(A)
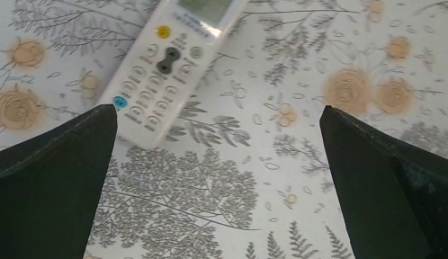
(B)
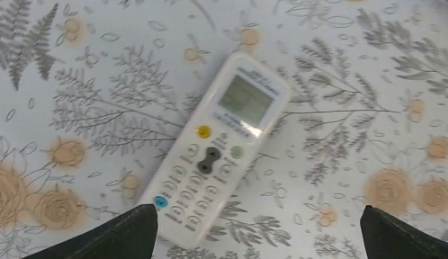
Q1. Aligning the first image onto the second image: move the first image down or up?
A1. down

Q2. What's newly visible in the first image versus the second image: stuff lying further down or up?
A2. down

